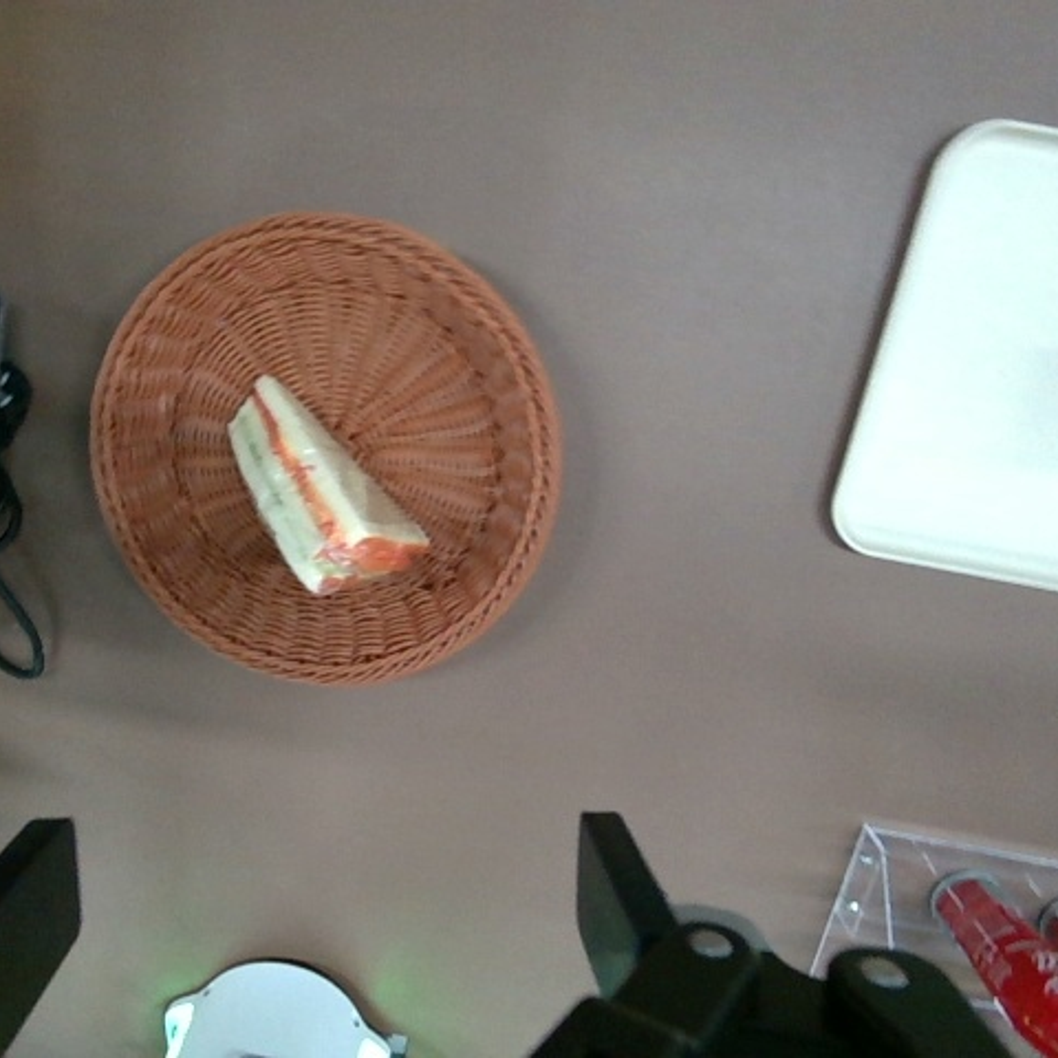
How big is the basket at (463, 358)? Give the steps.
Real span ≈ 29.2 cm
Opposite edges: (91, 449), (560, 449)
Apparent span = 560 - 91 = 469 px
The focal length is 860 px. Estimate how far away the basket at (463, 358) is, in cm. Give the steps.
Depth = focal length × real span / apparent span = 860 × 29.2 / 469 = 53.5 cm
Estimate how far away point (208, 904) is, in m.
0.691
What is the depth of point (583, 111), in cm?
51.1
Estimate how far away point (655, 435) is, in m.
0.561
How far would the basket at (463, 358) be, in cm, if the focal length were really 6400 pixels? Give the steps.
Depth = focal length × real span / apparent span = 6400 × 29.2 / 469 = 398.5 cm
